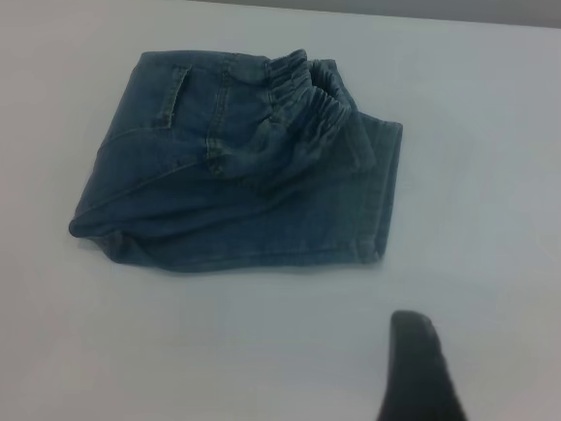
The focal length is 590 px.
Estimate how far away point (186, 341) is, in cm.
47.6
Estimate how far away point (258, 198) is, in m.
0.532
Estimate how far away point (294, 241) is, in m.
0.517
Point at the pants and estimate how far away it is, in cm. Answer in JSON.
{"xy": [242, 179], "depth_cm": 51.2}
